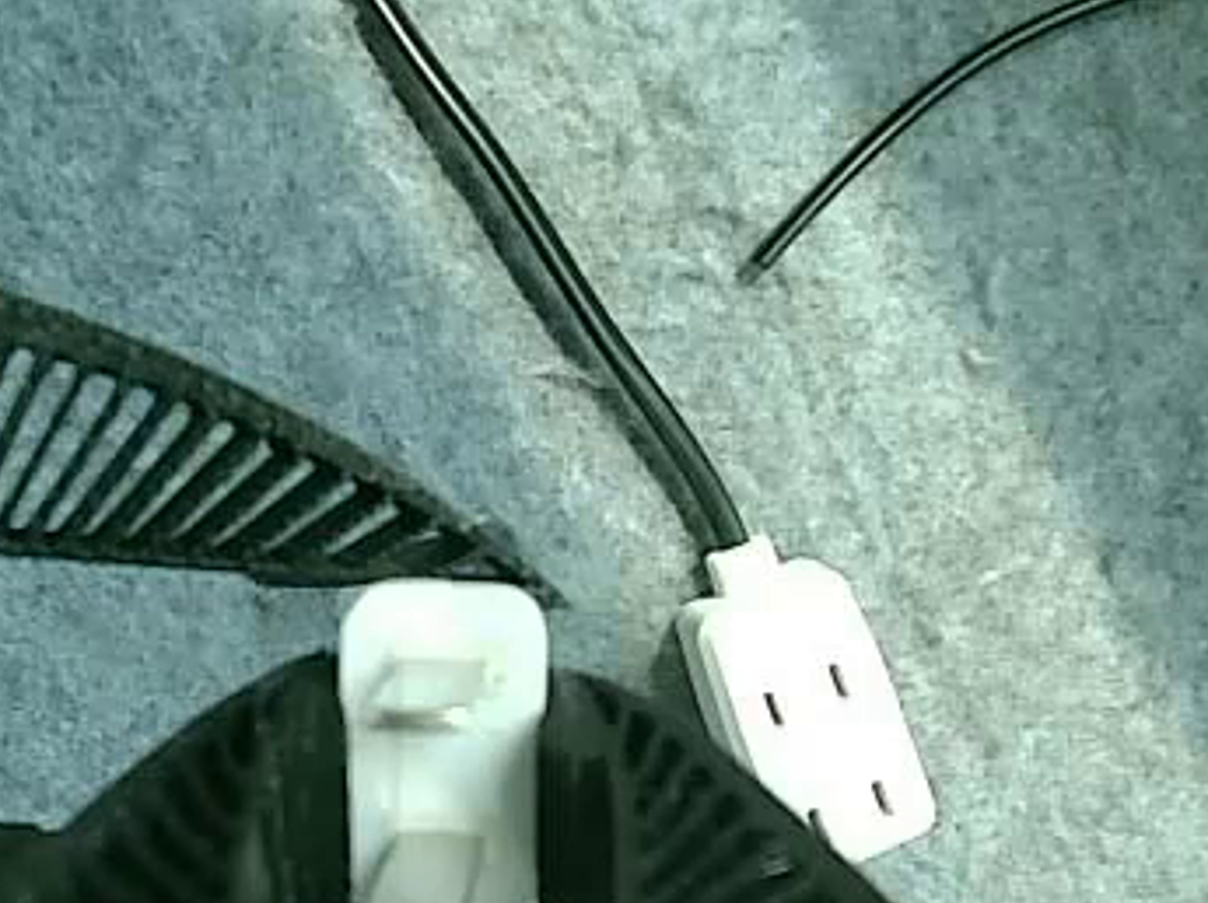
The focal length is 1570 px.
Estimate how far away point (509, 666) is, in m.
0.111
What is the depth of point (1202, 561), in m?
0.292
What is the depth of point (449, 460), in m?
0.264
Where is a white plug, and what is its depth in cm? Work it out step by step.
Position in the image: (782, 652)
Edge pixels: (736, 548), (864, 855)
Apparent size = sqrt((864 - 736)^2 + (855 - 548)^2) = 333 px
Physical size: about 5.5 cm
Depth = focal length * physical size / apparent size = 1570 * 5.5 / 333 = 25.9 cm
